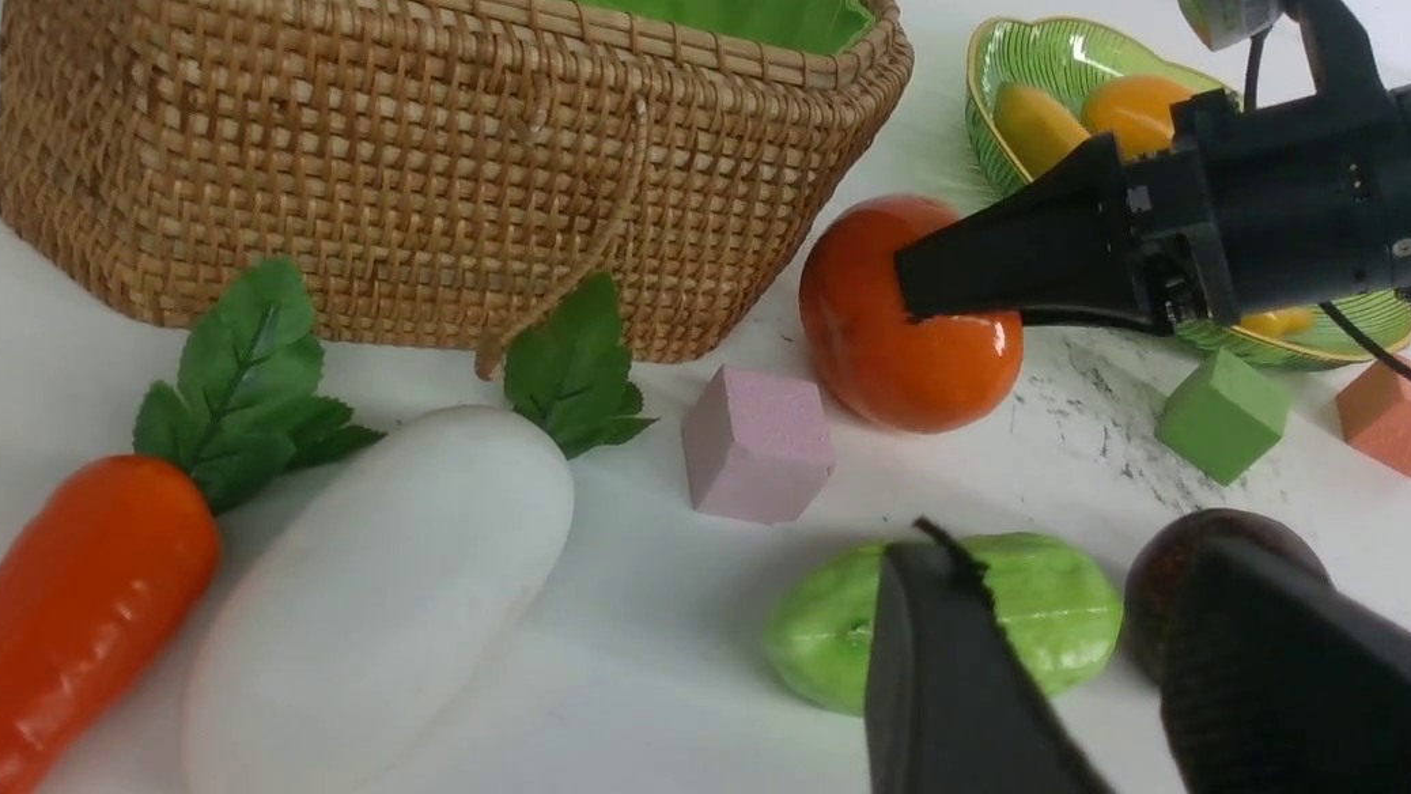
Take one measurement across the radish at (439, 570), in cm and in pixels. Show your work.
Real size ≈ 5.6 cm
Edges: (336, 479), (509, 632)
Apparent size = √((509 − 336)² + (632 − 479)²) = 231 px
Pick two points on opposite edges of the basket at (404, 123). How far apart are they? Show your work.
Real size ≈ 26.0 cm
Edges: (0, 90), (900, 92)
Apparent size = √((900 − 0)² + (92 − 90)²) = 900 px
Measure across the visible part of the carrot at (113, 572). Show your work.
Real size ≈ 4.0 cm
Edges: (44, 505), (174, 633)
Apparent size = √((174 − 44)² + (633 − 505)²) = 182 px
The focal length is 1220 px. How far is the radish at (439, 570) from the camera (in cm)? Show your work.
Distance from the camera = focal length × real size / apparent size = 1220 × 5.6 / 231 = 29.6 cm
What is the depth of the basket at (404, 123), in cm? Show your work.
Distance from the camera = focal length × real size / apparent size = 1220 × 26.0 / 900 = 35.2 cm
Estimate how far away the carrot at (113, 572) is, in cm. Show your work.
Distance from the camera = focal length × real size / apparent size = 1220 × 4.0 / 182 = 26.8 cm
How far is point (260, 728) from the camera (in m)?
0.257
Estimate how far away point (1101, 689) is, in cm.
39.6
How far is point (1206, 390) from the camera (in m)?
0.477
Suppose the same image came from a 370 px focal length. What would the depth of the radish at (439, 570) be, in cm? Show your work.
Distance from the camera = focal length × real size / apparent size = 370 × 5.6 / 231 = 9.0 cm
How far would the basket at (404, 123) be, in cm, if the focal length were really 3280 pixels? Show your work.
Distance from the camera = focal length × real size / apparent size = 3280 × 26.0 / 900 = 94.8 cm
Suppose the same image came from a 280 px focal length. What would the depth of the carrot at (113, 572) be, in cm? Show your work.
Distance from the camera = focal length × real size / apparent size = 280 × 4.0 / 182 = 6.2 cm
